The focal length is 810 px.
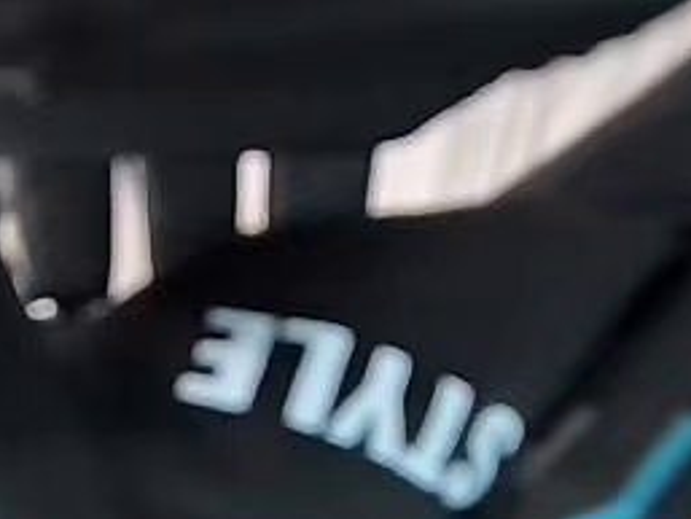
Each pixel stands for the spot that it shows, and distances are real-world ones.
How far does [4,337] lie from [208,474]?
4.8 centimetres

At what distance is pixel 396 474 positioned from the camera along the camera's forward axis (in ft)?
0.39

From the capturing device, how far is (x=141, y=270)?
140mm

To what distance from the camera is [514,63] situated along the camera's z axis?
2.91 inches

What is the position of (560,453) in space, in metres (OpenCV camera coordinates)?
(0.033, 0.031, 0.135)

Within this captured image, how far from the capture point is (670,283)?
16.1 cm

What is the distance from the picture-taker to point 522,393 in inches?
5.32

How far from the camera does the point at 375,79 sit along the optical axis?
7.5 cm

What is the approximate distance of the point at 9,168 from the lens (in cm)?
12.1

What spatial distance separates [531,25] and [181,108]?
31mm

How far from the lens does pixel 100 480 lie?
83mm

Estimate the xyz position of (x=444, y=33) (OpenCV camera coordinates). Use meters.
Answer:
(0.007, -0.017, 0.068)

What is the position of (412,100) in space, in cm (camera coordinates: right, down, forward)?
(0.6, -1.5, 8.1)

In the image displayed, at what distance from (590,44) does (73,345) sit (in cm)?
8.2

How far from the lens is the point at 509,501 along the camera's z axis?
0.420ft

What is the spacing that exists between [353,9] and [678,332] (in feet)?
0.37

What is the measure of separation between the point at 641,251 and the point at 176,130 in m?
0.10

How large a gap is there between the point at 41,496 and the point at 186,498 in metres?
0.04
